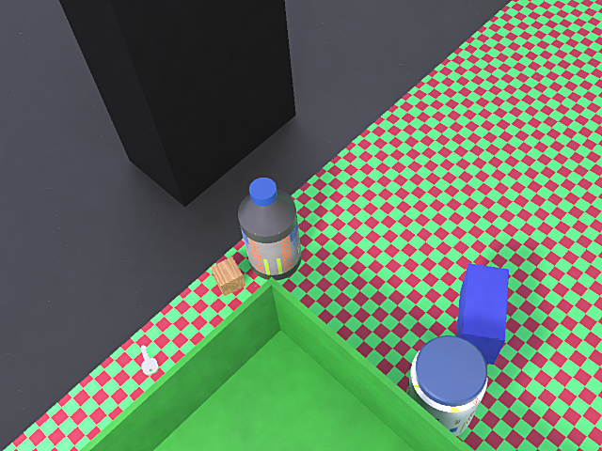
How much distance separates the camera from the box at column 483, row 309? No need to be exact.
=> 75 cm
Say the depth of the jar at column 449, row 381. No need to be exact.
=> 66 cm
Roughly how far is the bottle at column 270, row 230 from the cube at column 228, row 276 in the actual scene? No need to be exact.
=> 10 cm
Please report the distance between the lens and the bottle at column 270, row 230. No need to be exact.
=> 78 cm
